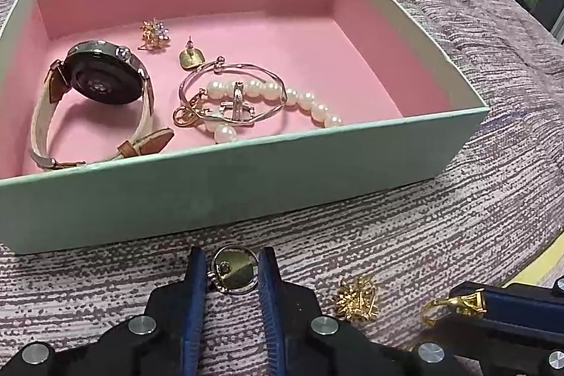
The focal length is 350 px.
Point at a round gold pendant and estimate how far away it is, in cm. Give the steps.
Pixel: (234, 276)
Endpoints: (229, 294), (239, 245)
Size in pixels = sqrt((239 - 229)^2 + (294 - 245)^2) = 50 px
Real size: about 1.8 cm
Depth = focal length * real size / size in pixels = 350 * 1.8 / 50 = 12.6 cm
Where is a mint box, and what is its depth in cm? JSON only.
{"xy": [220, 192], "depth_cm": 11.2}
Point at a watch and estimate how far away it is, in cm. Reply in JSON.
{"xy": [105, 77], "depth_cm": 14.3}
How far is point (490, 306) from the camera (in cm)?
9.3
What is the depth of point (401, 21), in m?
0.154
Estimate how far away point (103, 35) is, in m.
0.197
